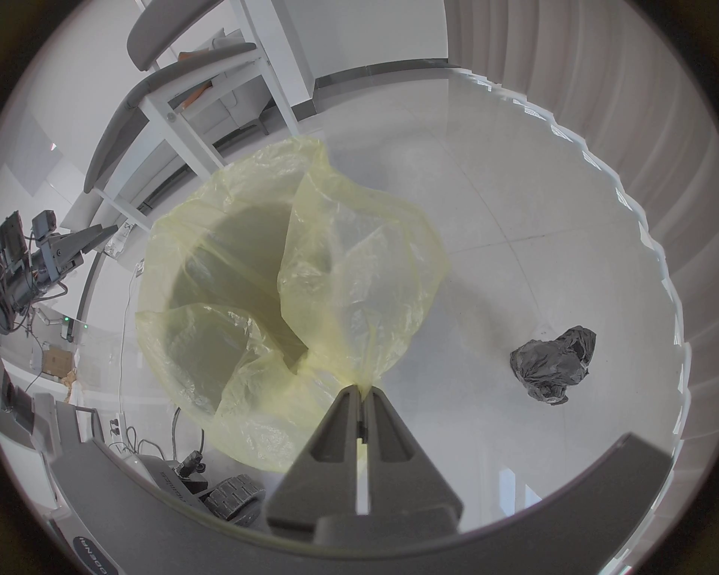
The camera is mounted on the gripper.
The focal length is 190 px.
If you measured straight from the surface at (408, 179) to the surface at (480, 131) with a ruler, what would you get? -> approx. 0.425 metres
How far does the camera sit from the surface at (406, 373)? -> approx. 0.311 metres
Which is at less depth: the surface at (493, 182) or the surface at (452, 146)? -> the surface at (493, 182)
What's the range from the camera to the surface at (480, 131)? -> approx. 0.524 metres
Please determine how far apart the surface at (506, 133) and the surface at (406, 373) are. -> approx. 0.902 metres
For the surface at (506, 133) and the surface at (487, 286), whose distance to the camera is larger? -> the surface at (506, 133)
How far is the surface at (487, 286) away from the surface at (452, 146)? -> approx. 0.497 metres
How far into the scene is the surface at (408, 179), counting from the camera? -> approx. 0.481 metres
